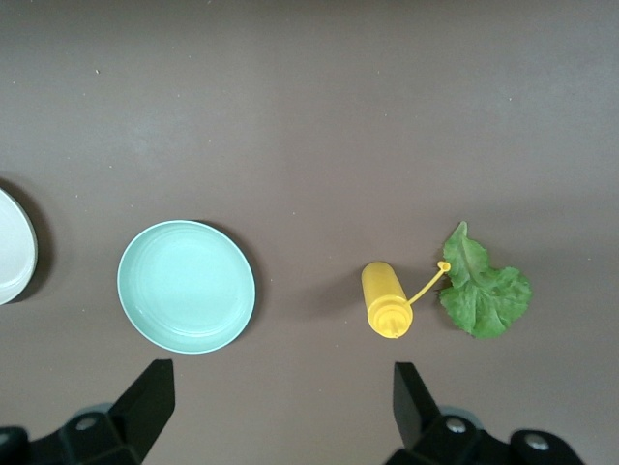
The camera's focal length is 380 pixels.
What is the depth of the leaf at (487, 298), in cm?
55.8
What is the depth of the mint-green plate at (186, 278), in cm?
55.0
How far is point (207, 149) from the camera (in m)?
0.509
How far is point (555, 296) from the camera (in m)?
0.523
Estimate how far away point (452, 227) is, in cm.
51.2
